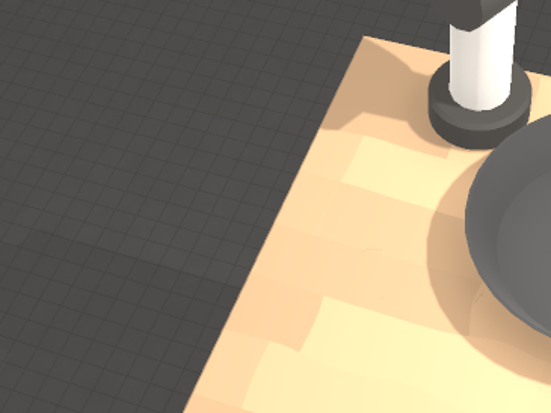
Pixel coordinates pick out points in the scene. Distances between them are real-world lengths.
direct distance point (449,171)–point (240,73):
42.1 inches.
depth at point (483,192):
37.1 inches.
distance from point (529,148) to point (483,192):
2.5 inches.
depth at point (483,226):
36.8 inches.
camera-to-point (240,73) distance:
80.0 inches.
